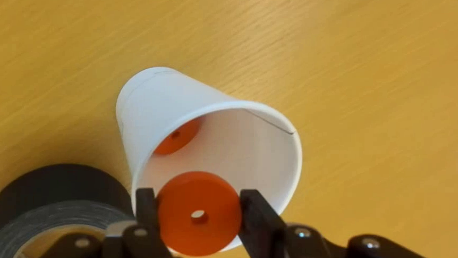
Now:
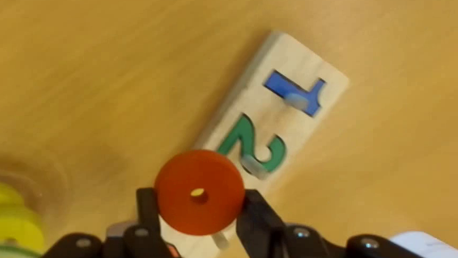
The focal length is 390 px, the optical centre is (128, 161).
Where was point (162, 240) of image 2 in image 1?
on the gripper
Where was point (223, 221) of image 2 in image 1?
moved
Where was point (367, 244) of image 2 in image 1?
on the gripper
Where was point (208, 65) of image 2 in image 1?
out of view
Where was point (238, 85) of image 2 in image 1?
out of view
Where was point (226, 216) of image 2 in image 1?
moved
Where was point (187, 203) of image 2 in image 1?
moved
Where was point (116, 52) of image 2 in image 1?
out of view
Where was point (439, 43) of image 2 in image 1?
out of view
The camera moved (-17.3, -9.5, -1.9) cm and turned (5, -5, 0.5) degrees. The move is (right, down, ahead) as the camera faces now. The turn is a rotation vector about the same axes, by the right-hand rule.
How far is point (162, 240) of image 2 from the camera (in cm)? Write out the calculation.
Match in image 1: it moves with the camera, so can't triangulate
Depth ≈ 12.2 cm
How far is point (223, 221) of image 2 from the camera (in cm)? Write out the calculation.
Match in image 1: it moved, so can't triangulate
Depth ≈ 16.2 cm
